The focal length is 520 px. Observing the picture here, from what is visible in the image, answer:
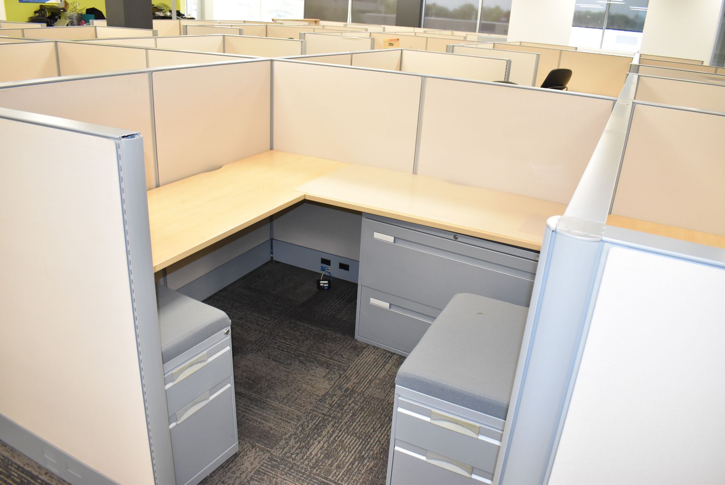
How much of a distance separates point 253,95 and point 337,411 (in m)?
1.51

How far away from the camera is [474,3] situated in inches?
375

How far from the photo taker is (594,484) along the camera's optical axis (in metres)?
0.67

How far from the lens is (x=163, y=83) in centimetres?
197

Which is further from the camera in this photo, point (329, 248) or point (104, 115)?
point (329, 248)

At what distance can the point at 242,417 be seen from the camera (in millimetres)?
1863

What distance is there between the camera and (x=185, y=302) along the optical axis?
1510 mm

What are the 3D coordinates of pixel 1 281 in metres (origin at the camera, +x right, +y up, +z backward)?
(-0.94, -0.10, -1.35)

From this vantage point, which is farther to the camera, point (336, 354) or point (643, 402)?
point (336, 354)

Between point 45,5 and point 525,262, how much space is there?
32.1 ft

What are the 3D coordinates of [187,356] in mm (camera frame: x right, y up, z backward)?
(-468, -305, -1383)

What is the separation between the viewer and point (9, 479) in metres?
1.56

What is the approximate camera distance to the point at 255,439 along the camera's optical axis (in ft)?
5.81

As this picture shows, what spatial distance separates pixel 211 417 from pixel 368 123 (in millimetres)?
1502

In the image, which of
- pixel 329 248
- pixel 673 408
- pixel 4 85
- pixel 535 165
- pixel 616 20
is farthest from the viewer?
pixel 616 20

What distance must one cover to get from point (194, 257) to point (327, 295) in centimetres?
72

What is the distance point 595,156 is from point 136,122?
1.58 metres

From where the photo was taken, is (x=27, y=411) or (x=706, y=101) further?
(x=706, y=101)

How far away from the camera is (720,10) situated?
302 inches

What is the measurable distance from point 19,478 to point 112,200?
3.59 feet

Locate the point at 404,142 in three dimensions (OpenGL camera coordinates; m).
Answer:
(0.19, 0.47, -2.40)

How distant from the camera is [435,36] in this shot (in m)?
5.91

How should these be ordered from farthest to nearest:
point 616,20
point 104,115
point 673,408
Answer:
point 616,20
point 104,115
point 673,408
